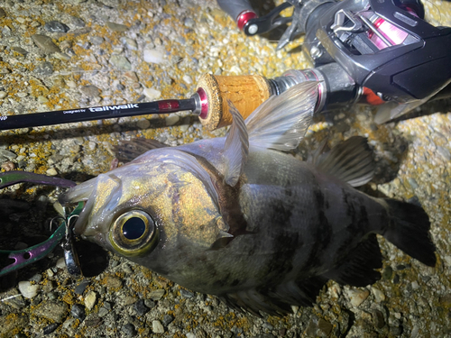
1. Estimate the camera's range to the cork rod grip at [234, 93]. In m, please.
Along the camera's viewing axis, the cork rod grip at [234, 93] is 0.225 m out.
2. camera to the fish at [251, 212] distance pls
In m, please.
The estimated depth of the fish at [251, 212] from the camera is 0.189 m.
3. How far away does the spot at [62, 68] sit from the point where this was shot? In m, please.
Seen from the camera, the spot at [62, 68] lies at a depth of 0.247 m.
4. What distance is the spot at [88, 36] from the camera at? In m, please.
The camera sees the spot at [88, 36] at a depth of 0.259 m.
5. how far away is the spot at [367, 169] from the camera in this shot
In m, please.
The camera depth at the spot at [367, 169] is 0.253 m.
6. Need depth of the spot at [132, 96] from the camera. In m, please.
The depth of the spot at [132, 96] is 0.255 m.
